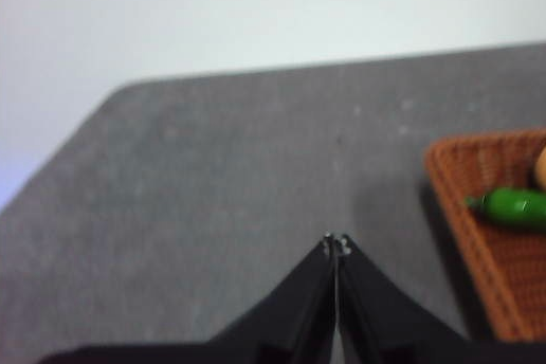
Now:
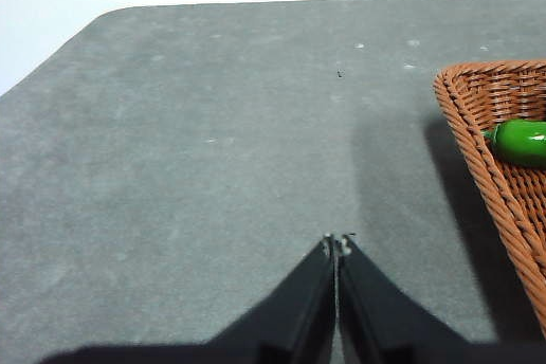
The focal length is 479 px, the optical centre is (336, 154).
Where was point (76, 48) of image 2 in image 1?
[95, 125]
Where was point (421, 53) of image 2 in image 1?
[414, 116]
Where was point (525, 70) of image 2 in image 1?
[506, 142]
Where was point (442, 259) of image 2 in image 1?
hidden
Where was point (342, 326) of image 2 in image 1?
on the gripper
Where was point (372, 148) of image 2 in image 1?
[372, 216]
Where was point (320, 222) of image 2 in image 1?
hidden
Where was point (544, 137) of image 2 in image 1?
[524, 204]
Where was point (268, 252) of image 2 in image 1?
hidden
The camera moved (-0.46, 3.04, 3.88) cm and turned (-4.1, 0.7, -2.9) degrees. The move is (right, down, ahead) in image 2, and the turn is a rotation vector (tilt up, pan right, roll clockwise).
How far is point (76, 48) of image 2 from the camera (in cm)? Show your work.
Same point in image 1: (95, 125)
Lens distortion: small
Corrected for the turn = (95, 125) rotated by (4.1, -0.7, 2.9) degrees = (88, 78)
Parallax in y = 78 - 48 = 30 px
Pixels from centre = 78 - 154 = -76 px
Depth = (focal length · move down - pixels from centre · move ahead) / parallax = (479 · 3.04 - (-76) · 3.88) / 30 = (1456.16 - (-294.88)) / 30 = 1751.04 / 30 = 58.4 cm
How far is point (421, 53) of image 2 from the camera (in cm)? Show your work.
Same point in image 1: (414, 116)
Lens distortion: small
Corrected for the turn = (414, 116) rotated by (4.1, -0.7, 2.9) degrees = (411, 85)
Parallax in y = 85 - 53 = 32 px
Pixels from centre = 85 - 154 = -69 px
Depth = (focal length · move down - pixels from centre · move ahead) / parallax = (479 · 3.04 - (-69) · 3.88) / 32 = (1456.16 - (-267.72)) / 32 = 1723.88 / 32 = 53.9 cm
